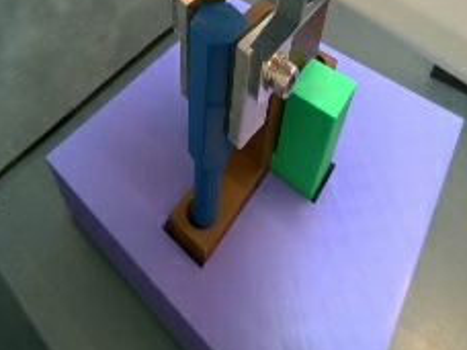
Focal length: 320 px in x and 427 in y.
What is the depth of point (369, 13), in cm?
6.4
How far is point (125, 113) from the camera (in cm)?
25.7
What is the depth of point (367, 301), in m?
0.180
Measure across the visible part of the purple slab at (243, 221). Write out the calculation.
True size: about 24.6 cm
Edges: (49, 157), (411, 277)
Size in the image = sqrt((411 - 49)^2 + (277 - 157)^2) = 381 px
